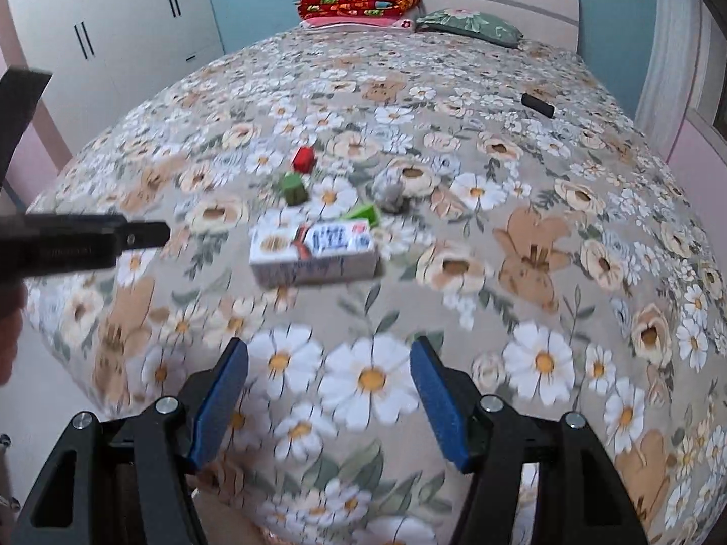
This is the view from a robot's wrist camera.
Could a parallel gripper set to 4 centimetres close around the small box at 337,250? (yes/no)

No

Determine the length of the small box at 337,250. Report lengths in centimeters. Digits only.

11.9

How far does the small box at 337,250 lie from the point of view of this shot? Report lengths in centimeters. Digits only.

28.5

